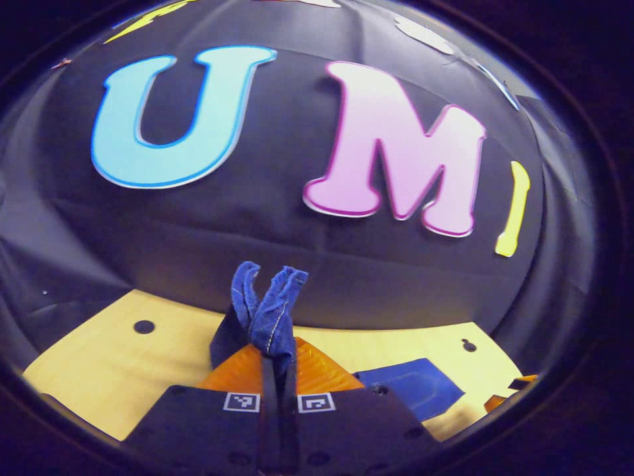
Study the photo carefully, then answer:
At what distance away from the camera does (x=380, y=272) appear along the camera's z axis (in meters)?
0.390

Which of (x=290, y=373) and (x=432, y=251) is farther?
(x=432, y=251)

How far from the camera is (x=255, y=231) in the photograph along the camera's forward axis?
32.6 cm

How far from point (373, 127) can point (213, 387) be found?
15.09 inches

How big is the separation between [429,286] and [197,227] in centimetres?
49.4

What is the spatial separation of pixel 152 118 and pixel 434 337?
89.1cm

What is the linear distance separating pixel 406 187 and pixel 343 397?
1.126 feet

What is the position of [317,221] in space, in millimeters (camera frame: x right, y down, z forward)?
(1, -30, 330)

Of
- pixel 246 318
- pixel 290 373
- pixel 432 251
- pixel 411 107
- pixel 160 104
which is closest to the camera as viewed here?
pixel 290 373

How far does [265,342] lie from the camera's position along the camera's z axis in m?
0.109

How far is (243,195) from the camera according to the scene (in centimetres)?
29.7

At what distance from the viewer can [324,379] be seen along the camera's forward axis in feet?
0.264

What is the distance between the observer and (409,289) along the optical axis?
1.386 feet

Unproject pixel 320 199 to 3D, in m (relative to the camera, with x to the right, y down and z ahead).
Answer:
(0.007, -0.066, 0.315)

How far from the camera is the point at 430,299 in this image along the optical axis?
1.462 feet

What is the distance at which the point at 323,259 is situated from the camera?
0.364 meters

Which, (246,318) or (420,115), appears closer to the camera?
(246,318)
